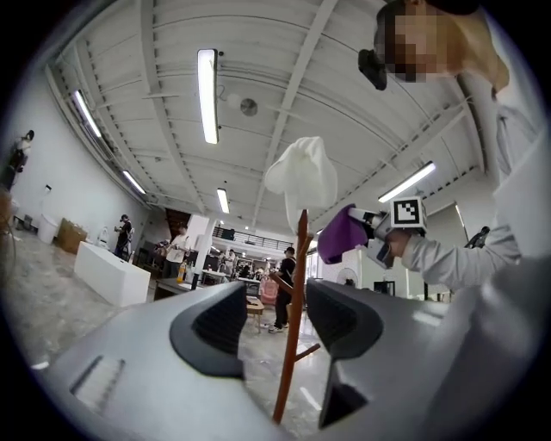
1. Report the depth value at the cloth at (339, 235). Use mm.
333
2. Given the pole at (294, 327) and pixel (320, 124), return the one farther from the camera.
pixel (320, 124)
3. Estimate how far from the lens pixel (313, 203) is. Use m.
0.376
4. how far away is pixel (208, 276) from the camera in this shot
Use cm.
354.4
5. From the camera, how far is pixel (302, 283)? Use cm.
35.2
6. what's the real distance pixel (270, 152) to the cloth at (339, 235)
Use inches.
72.7
